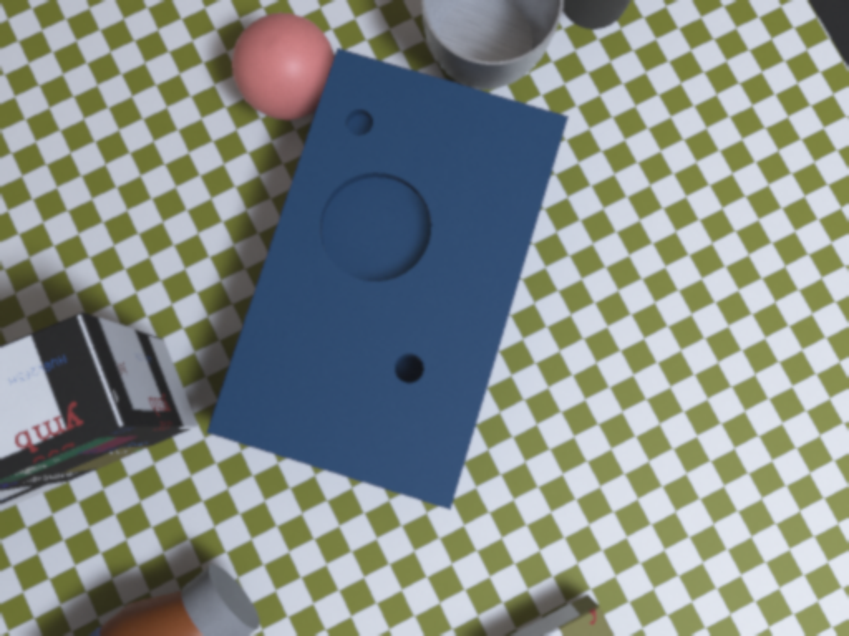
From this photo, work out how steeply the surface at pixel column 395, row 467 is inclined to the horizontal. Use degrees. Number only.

0

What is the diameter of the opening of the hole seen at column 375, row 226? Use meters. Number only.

0.044

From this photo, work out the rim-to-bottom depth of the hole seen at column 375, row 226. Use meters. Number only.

0.007

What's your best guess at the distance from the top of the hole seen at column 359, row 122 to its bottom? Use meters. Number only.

0.006

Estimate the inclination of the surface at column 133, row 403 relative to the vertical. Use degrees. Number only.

0

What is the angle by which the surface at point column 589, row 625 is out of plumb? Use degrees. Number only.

89

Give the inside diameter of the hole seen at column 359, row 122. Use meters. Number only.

0.011

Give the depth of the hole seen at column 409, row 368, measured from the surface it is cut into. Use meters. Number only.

0.016

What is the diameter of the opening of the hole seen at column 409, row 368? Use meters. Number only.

0.011

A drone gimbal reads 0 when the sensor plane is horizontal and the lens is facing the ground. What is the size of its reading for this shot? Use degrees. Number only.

7

